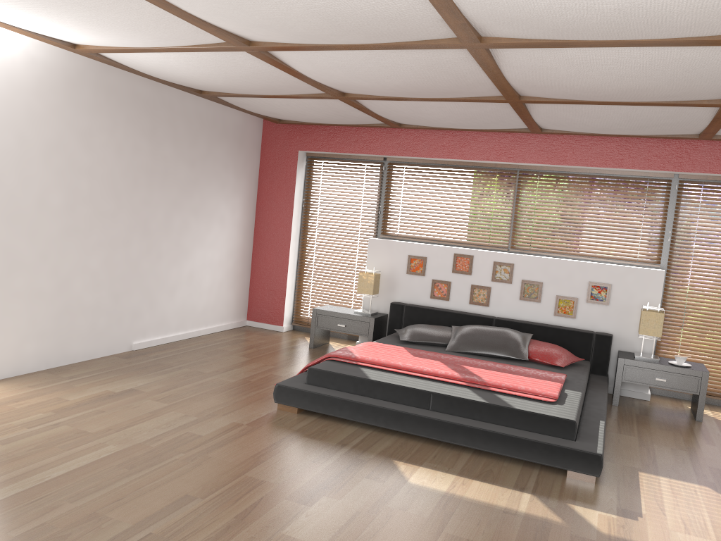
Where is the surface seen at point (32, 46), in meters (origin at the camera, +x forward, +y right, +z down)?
(4.42, -2.32, -1.58)

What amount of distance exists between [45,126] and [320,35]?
8.15 ft

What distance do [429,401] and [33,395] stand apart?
8.78 ft

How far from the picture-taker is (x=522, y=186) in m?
6.36

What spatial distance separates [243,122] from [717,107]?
4633 millimetres

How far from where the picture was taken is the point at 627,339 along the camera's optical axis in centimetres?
579

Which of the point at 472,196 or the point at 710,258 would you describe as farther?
the point at 472,196

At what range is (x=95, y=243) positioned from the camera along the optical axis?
5166 mm

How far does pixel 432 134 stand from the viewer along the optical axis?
6515 millimetres

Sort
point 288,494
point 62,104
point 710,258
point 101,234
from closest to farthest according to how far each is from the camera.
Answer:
point 288,494, point 62,104, point 101,234, point 710,258

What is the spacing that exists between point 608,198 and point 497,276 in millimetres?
1305

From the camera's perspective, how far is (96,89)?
4981 mm

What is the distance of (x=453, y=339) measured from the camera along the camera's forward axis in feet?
18.5

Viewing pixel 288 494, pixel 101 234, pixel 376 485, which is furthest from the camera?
pixel 101 234

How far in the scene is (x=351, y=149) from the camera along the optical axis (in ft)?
22.5

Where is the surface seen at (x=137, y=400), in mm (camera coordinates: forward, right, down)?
(4336, -1547, 902)

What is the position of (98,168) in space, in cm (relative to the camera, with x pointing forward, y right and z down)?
(511, -214, -84)

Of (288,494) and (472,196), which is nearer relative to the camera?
(288,494)

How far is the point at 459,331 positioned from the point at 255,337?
2371 mm

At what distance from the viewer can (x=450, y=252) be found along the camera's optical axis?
6392mm

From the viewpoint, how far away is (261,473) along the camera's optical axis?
335 cm

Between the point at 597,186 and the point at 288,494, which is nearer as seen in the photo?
the point at 288,494

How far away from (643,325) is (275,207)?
4.09 meters
